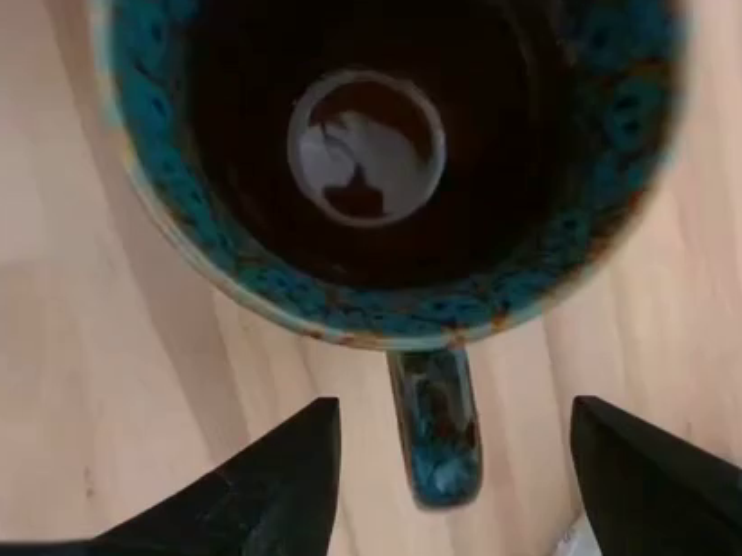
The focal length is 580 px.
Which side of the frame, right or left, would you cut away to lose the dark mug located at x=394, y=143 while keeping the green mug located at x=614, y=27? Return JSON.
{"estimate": "left"}

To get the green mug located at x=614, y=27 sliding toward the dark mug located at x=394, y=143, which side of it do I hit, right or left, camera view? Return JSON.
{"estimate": "right"}

